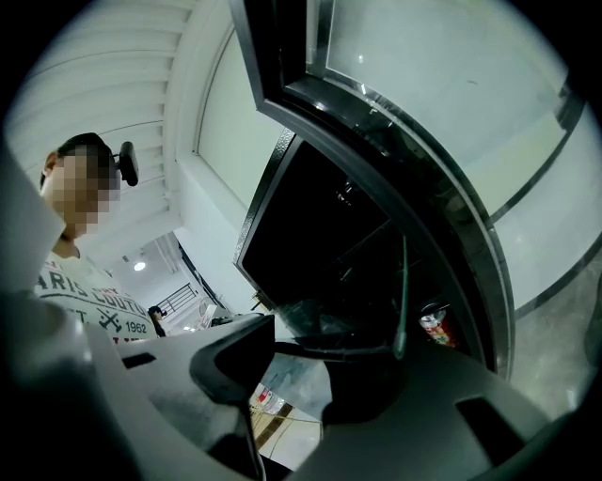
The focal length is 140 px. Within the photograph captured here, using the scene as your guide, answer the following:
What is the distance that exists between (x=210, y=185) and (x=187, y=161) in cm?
48.4

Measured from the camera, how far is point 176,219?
5.776ft

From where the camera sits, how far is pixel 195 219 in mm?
1391

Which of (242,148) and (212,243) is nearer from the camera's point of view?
(242,148)

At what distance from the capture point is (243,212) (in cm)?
105.4

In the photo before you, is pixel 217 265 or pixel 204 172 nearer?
pixel 204 172

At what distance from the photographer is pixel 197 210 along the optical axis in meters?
1.258

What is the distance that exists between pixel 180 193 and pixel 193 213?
1.437ft

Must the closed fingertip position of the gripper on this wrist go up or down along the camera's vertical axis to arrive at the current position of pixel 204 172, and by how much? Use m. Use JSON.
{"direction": "up", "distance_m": 0.709}

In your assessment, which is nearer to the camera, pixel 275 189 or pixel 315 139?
pixel 315 139

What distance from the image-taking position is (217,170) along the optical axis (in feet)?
3.616

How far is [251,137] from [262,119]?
14.4 cm

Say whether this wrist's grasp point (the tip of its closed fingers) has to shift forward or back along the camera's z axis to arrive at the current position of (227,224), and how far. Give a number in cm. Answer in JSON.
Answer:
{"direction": "forward", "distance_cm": 88.6}

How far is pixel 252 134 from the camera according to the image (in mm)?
762

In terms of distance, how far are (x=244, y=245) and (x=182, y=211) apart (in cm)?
210.7

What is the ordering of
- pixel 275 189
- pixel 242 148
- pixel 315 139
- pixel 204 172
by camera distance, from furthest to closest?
pixel 204 172 → pixel 242 148 → pixel 275 189 → pixel 315 139

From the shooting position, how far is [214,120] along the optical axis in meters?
0.865

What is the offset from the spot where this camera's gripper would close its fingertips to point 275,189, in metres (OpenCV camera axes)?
(-0.029, -0.127, 0.079)

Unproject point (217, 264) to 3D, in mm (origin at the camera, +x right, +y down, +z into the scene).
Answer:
(-980, 249, 1518)

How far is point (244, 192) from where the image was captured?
1.033 m

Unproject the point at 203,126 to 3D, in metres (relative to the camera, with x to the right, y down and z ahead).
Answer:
(-0.929, -1.110, 0.964)

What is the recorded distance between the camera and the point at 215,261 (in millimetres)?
1519

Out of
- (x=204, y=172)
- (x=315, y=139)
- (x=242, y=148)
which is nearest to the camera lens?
(x=315, y=139)

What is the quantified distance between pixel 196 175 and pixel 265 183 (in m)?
1.353

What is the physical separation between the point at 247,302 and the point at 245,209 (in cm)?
107.1

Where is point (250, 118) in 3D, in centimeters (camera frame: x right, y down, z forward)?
(-32.6, -79.6, 71.1)

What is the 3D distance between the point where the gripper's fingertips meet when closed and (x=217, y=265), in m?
1.747
